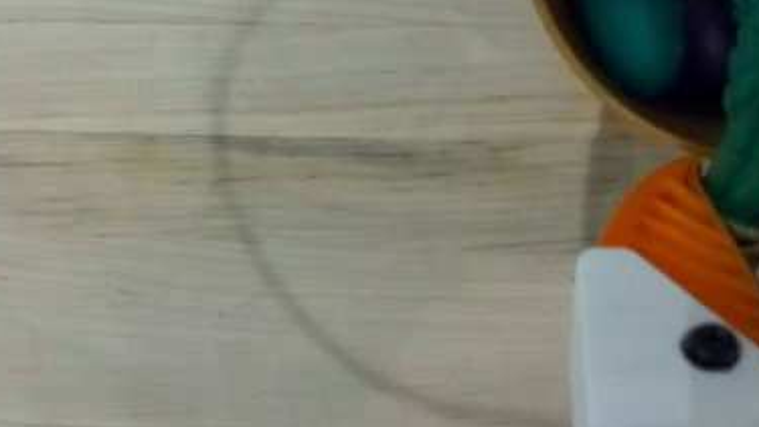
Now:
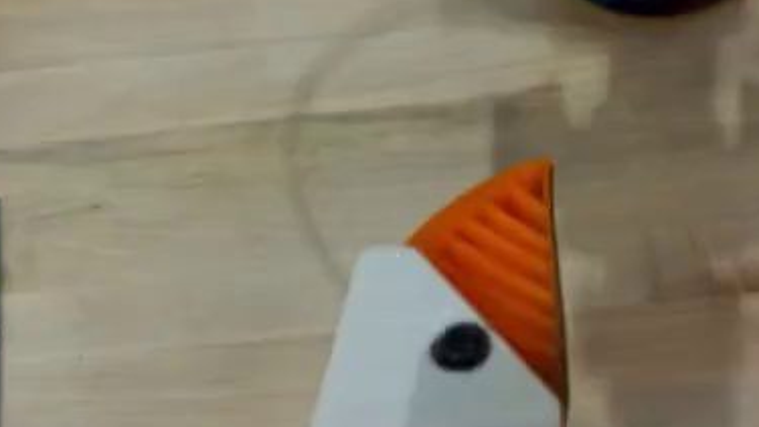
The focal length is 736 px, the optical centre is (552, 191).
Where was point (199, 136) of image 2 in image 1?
[58, 145]
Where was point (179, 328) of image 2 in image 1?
[22, 401]
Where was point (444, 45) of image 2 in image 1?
[412, 55]
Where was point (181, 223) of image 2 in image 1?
[29, 261]
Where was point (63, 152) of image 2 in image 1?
out of view
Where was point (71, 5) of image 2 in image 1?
out of view
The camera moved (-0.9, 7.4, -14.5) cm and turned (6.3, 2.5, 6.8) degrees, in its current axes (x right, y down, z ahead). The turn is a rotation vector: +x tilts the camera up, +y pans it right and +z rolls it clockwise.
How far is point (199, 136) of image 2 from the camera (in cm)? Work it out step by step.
Same point in image 1: (58, 145)
Lens distortion: small
With the camera's turn undone = (58, 145) rotated by (-6.3, -2.5, -6.8) degrees = (11, 289)
Parallax in x = 11 - 199 = -188 px
Pixels from centre = 11 - 552 = -541 px
Depth = (focal length * move right - pixels from centre * move ahead) / parallax = (736 * (-0.9) - (-541) * (-14.5)) / (-188) = (-662.4 - 7844.5) / (-188) = -8506.9 / (-188) = 45.2 cm
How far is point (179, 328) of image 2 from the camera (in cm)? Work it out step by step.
Same point in image 1: (22, 401)
Lens distortion: small
With the camera's turn undone = (22, 401) rotated by (-6.3, -2.5, -6.8) degrees = (-17, 570)
Parallax in y = 570 - 328 = 242 px
Pixels from centre = 570 - 191 = 379 px
Depth = (focal length * move down - pixels from centre * move ahead) / parallax = (736 * 7.4 - 379 * (-14.5)) / 242 = (5446.4 - (-5495.5)) / 242 = 10941.9 / 242 = 45.2 cm
